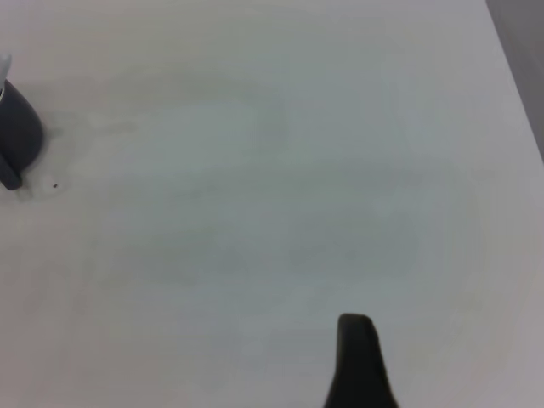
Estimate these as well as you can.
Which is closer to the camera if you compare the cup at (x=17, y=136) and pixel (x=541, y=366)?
Pixel (x=541, y=366) is in front.

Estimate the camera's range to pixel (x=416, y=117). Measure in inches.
It's 23.1 in away.

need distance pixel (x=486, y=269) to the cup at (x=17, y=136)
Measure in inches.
About 18.7 in, straight-line.

